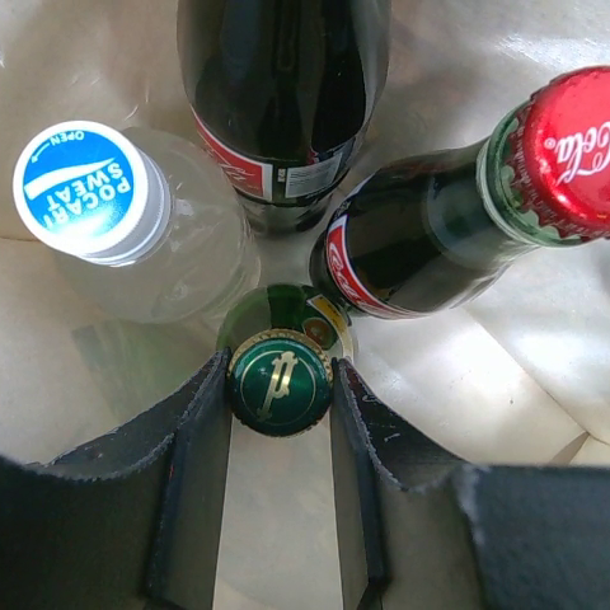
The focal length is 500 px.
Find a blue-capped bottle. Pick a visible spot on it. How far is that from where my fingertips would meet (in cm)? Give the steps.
Where the fingertips would meet: pixel (284, 367), depth ≈ 14.9 cm
Blue-capped bottle: pixel (141, 216), depth ≈ 11.0 cm
Forward = object depth - fingertip depth = 11.0 - 14.9 = -3.9 cm
Right of the fingertips ≈ -3.0 cm
Down from the fingertips ≈ -3.8 cm
Total distance = sqrt(forward^2 + right^2 + down^2) = sqrt((-3.9)^2 + (-3.0)^2 + (-3.8)^2) = 6.2 cm
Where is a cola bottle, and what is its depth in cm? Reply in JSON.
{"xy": [285, 75], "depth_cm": 11.6}
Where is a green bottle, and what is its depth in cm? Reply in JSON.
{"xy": [273, 337], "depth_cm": 13.2}
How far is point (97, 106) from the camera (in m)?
0.135
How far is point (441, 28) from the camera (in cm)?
15.4
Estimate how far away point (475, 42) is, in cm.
15.2
